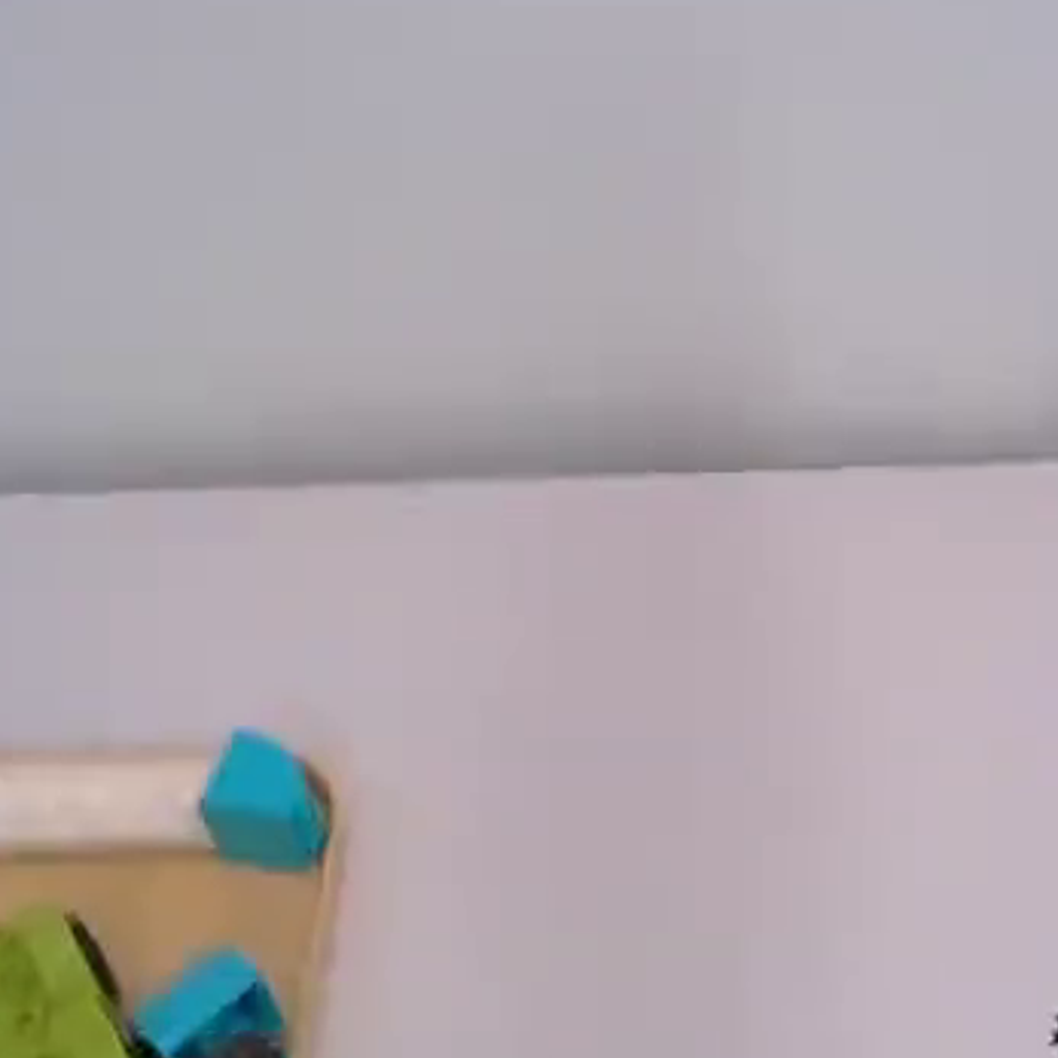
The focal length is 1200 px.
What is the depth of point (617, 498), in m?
0.527
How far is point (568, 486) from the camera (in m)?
0.533
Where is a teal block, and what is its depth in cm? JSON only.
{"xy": [266, 800], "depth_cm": 37.0}
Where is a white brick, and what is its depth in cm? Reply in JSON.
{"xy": [62, 806], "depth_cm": 38.9}
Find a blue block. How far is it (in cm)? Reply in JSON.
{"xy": [211, 1010], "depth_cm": 32.1}
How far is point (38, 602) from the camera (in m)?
0.480
